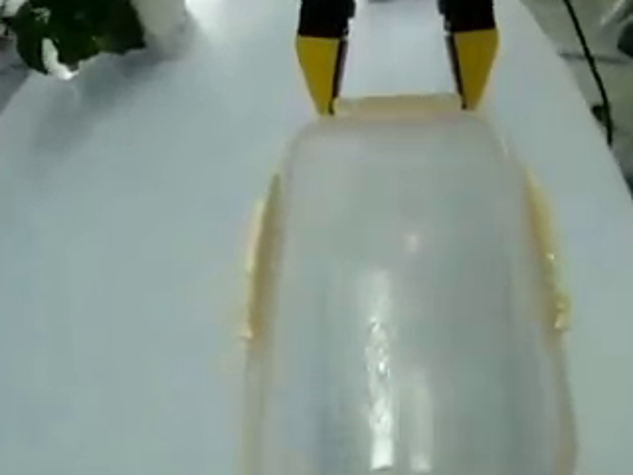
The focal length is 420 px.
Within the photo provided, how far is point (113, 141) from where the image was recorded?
1.525ft

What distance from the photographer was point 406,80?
0.380 metres

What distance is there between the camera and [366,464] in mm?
166

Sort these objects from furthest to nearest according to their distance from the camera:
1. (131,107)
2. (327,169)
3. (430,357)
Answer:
1. (131,107)
2. (327,169)
3. (430,357)

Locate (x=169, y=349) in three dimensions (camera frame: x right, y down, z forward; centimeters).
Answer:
(-10.3, 7.1, 26.9)

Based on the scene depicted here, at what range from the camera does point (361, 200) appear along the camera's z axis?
0.237m

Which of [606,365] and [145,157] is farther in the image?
[145,157]

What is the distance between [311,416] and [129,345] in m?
0.168

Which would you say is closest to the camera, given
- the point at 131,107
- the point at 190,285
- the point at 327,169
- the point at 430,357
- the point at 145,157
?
the point at 430,357

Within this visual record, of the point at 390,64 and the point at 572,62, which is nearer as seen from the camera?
the point at 390,64

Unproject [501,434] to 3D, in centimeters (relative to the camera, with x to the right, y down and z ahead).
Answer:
(8.2, 8.8, 16.0)

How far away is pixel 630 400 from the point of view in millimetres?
170

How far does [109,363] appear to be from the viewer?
10.92 inches

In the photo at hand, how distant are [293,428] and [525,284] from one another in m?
0.136

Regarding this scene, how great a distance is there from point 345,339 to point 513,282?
91 mm

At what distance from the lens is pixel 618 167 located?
26.7 cm

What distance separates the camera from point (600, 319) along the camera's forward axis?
0.203m

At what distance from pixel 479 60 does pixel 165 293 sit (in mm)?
254

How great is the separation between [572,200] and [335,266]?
0.178m

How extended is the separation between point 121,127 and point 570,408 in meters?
0.539

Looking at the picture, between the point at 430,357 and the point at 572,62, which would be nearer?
the point at 430,357

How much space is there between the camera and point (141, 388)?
0.844 ft

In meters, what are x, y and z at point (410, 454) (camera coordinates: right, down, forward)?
(0.039, 0.095, 0.164)
